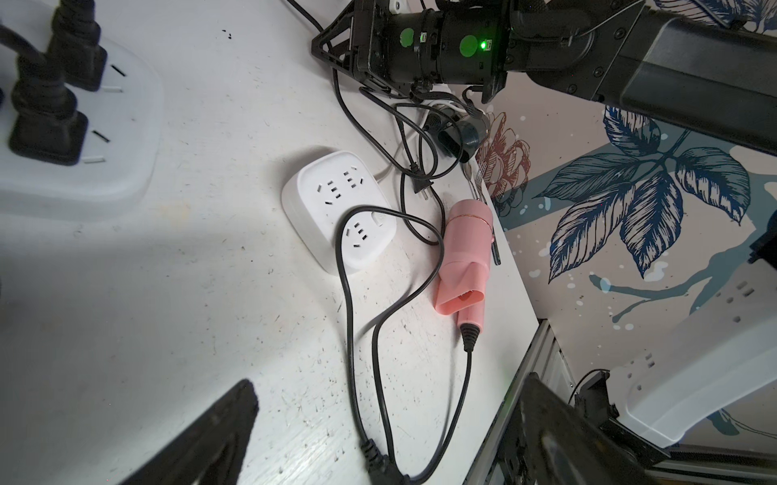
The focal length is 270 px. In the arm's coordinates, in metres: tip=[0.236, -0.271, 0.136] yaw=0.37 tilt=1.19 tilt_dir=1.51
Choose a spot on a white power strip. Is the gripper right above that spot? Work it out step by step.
White power strip: at (93, 189)
Going straight down, the gripper lands at: (243, 399)
Gap right in the picture ~ -0.103 m
Gap up in the picture ~ 0.078 m
Picture right, in the arm's axes = (cos(yaw), sin(yaw)) = (cos(0.37), sin(0.37)) = (0.932, 0.362)
Picture up, in the arm's axes = (-sin(yaw), cos(yaw)) = (-0.362, 0.932)
Move = gap right * picture right + gap up * picture up = -0.103 * (0.932, 0.362) + 0.078 * (-0.362, 0.932) = (-0.124, 0.035) m
New position = tip + move = (0.236, -0.271) + (-0.124, 0.035) = (0.112, -0.236) m
Length of the move = sqrt((-0.124)**2 + 0.035**2) = 0.129 m
Lined up (within 0.02 m)? 0.129 >= 0.02, so no
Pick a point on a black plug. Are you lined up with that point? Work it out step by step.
Black plug: at (387, 469)
Going straight down, the gripper lands at: (243, 399)
Gap right in the picture ~ 0.109 m
Gap up in the picture ~ -0.041 m
Picture right, in the arm's axes = (cos(yaw), sin(yaw)) = (cos(0.37), sin(0.37)) = (0.932, 0.362)
Picture up, in the arm's axes = (-sin(yaw), cos(yaw)) = (-0.362, 0.932)
Move = gap right * picture right + gap up * picture up = 0.109 * (0.932, 0.362) + (-0.041) * (-0.362, 0.932) = (0.116, 0.001) m
New position = tip + move = (0.236, -0.271) + (0.116, 0.001) = (0.352, -0.270) m
Length of the move = sqrt(0.116**2 + 0.001**2) = 0.116 m
Lined up (within 0.02 m)? 0.116 >= 0.02, so no
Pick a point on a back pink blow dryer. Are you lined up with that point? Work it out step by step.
Back pink blow dryer: at (465, 270)
Going straight down, the gripper lands at: (243, 399)
Gap right in the picture ~ 0.201 m
Gap up in the picture ~ 0.129 m
Picture right, in the arm's axes = (cos(yaw), sin(yaw)) = (cos(0.37), sin(0.37)) = (0.932, 0.362)
Picture up, in the arm's axes = (-sin(yaw), cos(yaw)) = (-0.362, 0.932)
Move = gap right * picture right + gap up * picture up = 0.201 * (0.932, 0.362) + 0.129 * (-0.362, 0.932) = (0.141, 0.193) m
New position = tip + move = (0.236, -0.271) + (0.141, 0.193) = (0.377, -0.078) m
Length of the move = sqrt(0.141**2 + 0.193**2) = 0.239 m
Lined up (within 0.02 m)? 0.239 >= 0.02, so no
